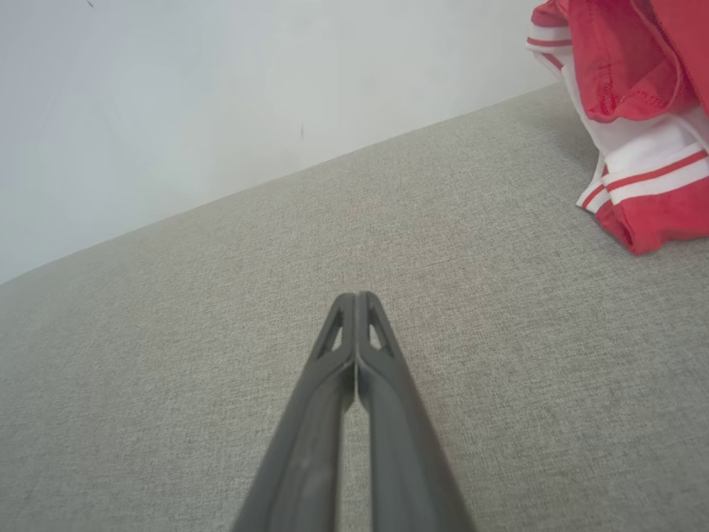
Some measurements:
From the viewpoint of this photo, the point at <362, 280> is nine inches away.
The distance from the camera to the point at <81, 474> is seven inches.
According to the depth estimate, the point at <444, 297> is seven inches from the camera.
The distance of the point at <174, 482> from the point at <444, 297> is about six inches.
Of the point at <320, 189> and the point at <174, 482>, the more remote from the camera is the point at <320, 189>.
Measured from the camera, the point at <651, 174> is seven inches away.
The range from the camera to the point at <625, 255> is seven inches.
